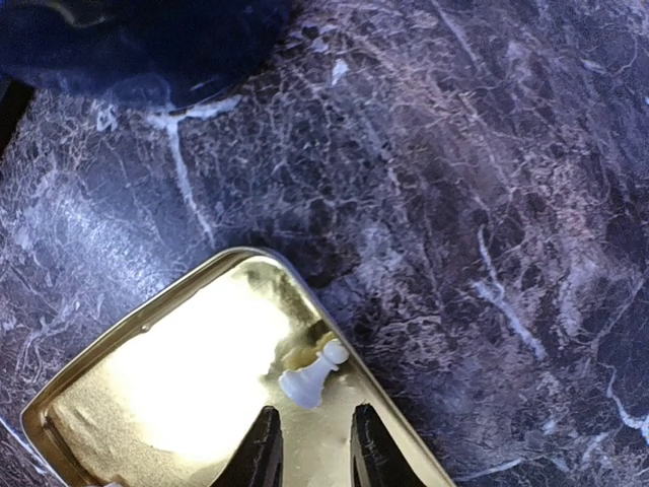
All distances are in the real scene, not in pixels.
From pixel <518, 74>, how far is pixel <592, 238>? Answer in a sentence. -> The direct distance between pixel <518, 74> and pixel <592, 238> works out to 6.7 cm.
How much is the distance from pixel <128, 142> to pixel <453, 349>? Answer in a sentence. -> The actual distance between pixel <128, 142> and pixel <453, 349> is close to 13.8 cm.
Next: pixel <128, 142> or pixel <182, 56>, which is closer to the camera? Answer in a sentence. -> Of pixel <128, 142> and pixel <182, 56>, the camera is closer to pixel <182, 56>.
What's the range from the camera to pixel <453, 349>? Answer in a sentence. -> The z-distance from the camera to pixel <453, 349> is 11.3 cm.
